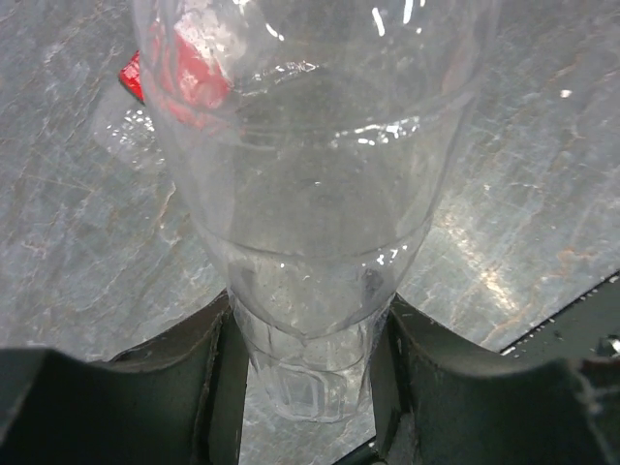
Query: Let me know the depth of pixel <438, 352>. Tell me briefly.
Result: Looks like 79mm.
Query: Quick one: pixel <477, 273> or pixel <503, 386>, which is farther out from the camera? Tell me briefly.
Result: Pixel <477, 273> is further.
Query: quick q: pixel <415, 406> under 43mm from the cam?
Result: No.
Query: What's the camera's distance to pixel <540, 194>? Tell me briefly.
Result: About 314mm from the camera.
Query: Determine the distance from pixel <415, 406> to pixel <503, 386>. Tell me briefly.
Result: They're about 40mm apart.
